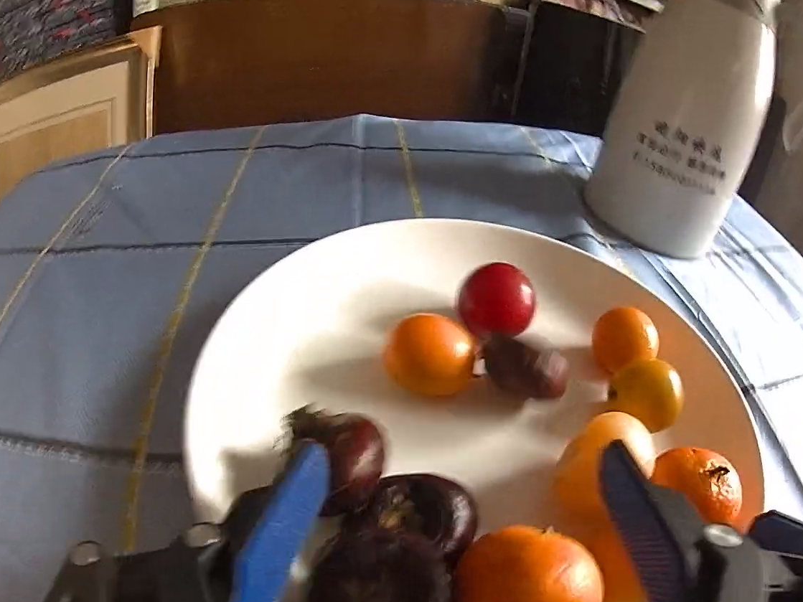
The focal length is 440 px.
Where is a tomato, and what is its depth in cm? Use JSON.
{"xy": [497, 298], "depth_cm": 21.5}
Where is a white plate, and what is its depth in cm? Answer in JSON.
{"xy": [302, 333], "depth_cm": 20.3}
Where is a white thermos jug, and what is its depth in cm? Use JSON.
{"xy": [692, 100], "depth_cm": 28.2}
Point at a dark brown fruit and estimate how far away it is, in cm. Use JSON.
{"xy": [378, 598], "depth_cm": 10.1}
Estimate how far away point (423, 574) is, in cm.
10.6
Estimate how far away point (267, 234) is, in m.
0.285
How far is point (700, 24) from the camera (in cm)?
25.0
